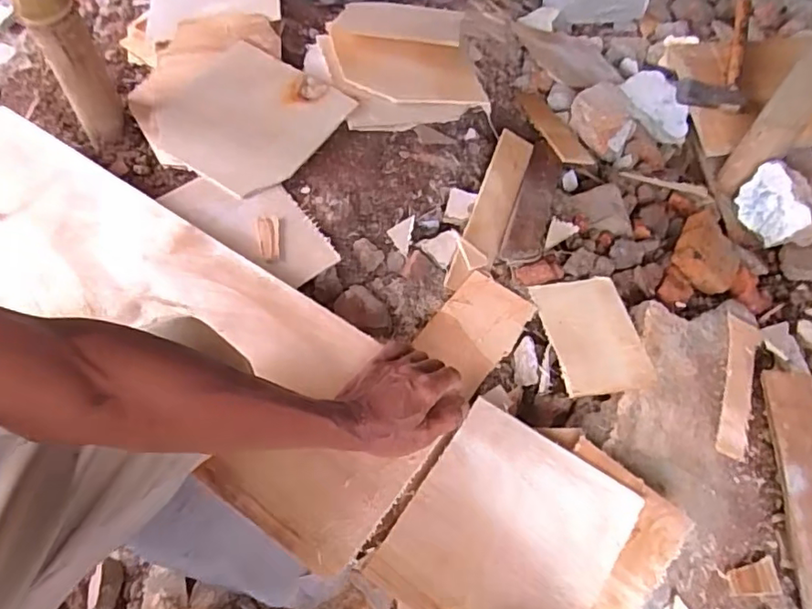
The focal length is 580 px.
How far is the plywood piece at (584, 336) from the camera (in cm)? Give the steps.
Opposite edges: (572, 281), (615, 393)
Physical span ≈ 15.1 cm
Apparent span = √((615 - 572)² + (393 - 281)²) = 120 px
Depth = focal length × physical span / apparent span = 580 × 15.1 / 120 = 73.0 cm
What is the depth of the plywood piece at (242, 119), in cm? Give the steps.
Opposite edges: (132, 93), (287, 179)
Physical span ≈ 25.2 cm
Apparent span = √((287 - 132)² + (179 - 93)²) = 177 px
Depth = focal length × physical span / apparent span = 580 × 25.2 / 177 = 82.6 cm
